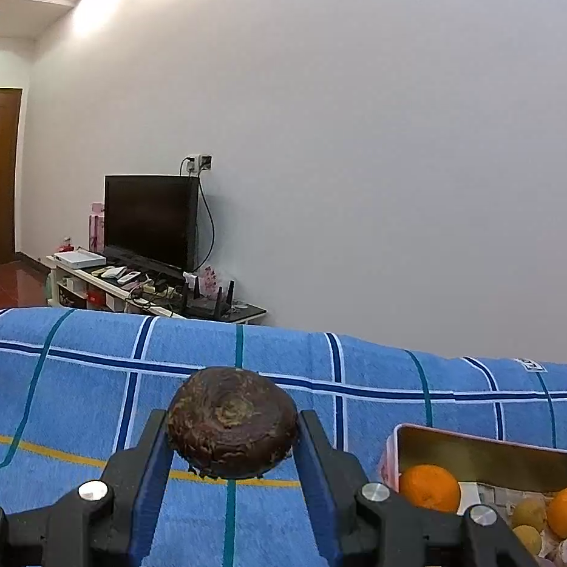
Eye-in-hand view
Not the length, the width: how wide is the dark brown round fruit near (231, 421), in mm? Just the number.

39

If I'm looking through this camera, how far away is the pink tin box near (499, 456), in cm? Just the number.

20.6

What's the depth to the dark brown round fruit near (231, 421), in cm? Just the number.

10.6

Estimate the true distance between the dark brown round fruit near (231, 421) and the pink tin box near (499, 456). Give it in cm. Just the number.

22.9

